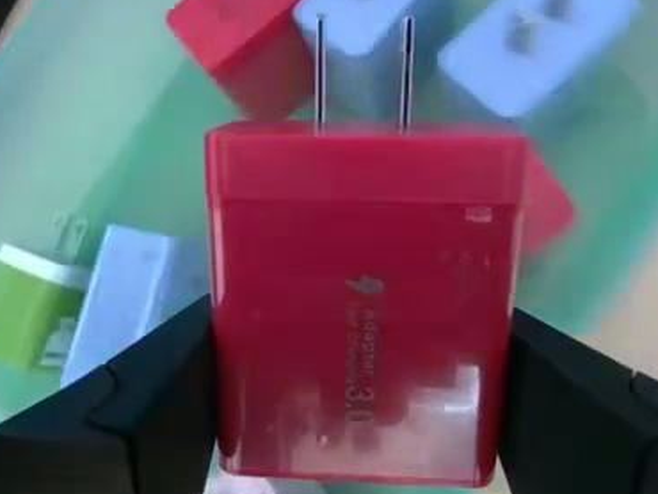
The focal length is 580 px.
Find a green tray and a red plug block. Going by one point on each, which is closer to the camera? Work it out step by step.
Green tray: at (68, 137), depth ≈ 25.0 cm
Red plug block: at (365, 217), depth ≈ 8.0 cm
Depths: 8.0 < 25.0
Answer: red plug block
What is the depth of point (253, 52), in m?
0.179
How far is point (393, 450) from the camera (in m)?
0.088
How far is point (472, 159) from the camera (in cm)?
7.7
